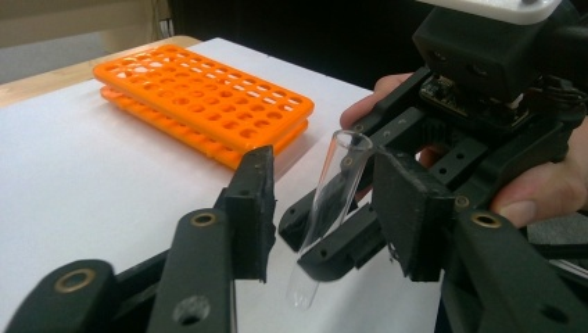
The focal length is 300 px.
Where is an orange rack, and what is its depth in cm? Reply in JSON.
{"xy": [223, 110], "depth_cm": 32.4}
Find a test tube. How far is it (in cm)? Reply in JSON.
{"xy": [344, 183], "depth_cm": 11.2}
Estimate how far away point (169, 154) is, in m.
0.323
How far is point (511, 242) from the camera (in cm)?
6.1
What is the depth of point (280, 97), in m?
0.351
